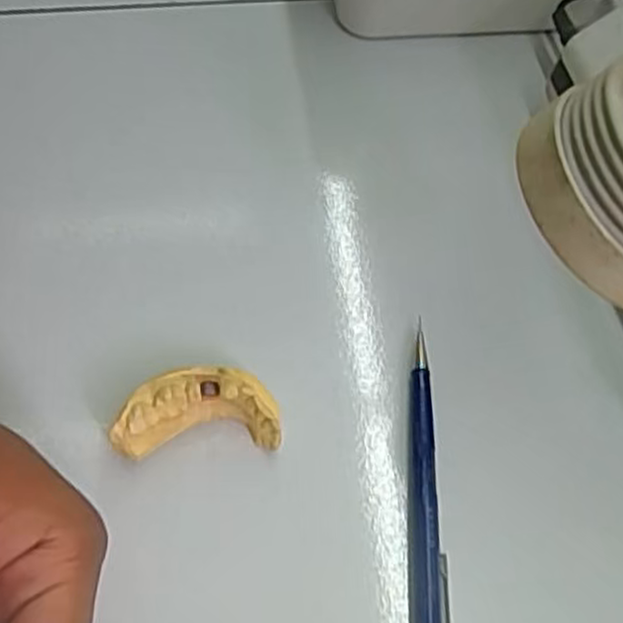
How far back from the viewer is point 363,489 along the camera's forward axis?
0.263m

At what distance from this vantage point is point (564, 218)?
173mm

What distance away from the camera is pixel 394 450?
0.268m

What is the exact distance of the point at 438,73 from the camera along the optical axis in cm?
39.2

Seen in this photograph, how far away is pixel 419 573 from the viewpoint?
0.245 metres

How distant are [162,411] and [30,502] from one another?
69 millimetres

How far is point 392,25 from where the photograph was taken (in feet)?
1.185

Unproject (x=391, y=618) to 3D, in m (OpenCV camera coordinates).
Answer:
(0.025, 0.097, 0.246)

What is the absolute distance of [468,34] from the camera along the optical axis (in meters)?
0.366

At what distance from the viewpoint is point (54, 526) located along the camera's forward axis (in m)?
0.183

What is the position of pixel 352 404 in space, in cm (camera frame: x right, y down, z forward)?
(1.5, 3.3, 27.6)

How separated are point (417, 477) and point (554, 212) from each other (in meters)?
0.119

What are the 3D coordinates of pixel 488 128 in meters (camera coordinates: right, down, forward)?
(0.102, -0.108, 0.411)

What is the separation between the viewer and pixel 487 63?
14.98 inches
